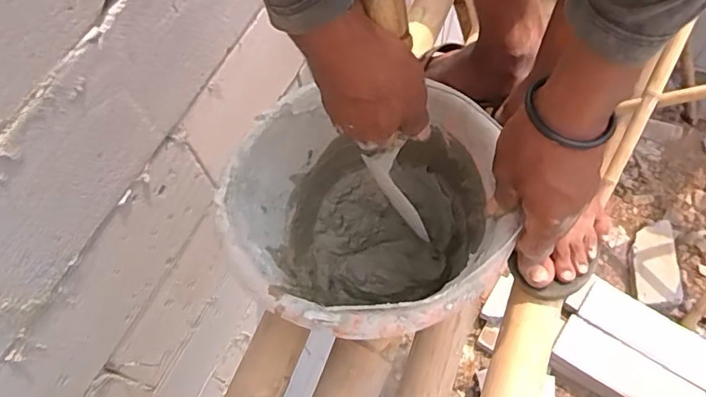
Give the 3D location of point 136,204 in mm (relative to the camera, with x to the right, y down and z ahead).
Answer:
(-291, 8, 747)

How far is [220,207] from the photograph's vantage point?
469 mm

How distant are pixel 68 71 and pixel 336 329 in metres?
0.388

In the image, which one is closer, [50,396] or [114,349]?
[50,396]

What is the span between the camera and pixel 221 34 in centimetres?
77.7

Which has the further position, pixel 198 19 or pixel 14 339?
pixel 198 19

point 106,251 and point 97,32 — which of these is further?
point 106,251

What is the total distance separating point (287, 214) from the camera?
1.857ft

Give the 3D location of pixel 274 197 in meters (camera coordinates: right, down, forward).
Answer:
(-0.078, -0.001, 0.545)

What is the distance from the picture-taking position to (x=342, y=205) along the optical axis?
60.6 centimetres

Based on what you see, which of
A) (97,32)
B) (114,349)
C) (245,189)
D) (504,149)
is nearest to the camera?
(504,149)

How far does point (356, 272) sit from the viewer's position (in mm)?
572

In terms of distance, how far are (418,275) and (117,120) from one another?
39.1cm

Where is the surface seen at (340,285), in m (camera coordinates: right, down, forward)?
(-0.013, 0.092, 0.575)

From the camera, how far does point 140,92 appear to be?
26.11 inches

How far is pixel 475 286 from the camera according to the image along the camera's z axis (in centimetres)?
39.6

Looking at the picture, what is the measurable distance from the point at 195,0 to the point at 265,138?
0.289 meters

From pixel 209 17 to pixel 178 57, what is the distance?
0.076 m

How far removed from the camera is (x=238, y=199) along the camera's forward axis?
1.590ft

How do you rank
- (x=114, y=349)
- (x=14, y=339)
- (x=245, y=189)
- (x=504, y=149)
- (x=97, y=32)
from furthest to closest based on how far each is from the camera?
(x=114, y=349) > (x=14, y=339) > (x=97, y=32) > (x=245, y=189) > (x=504, y=149)

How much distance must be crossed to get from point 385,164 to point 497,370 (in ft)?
0.827

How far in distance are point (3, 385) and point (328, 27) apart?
1.992 feet

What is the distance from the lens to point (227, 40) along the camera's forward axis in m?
0.796
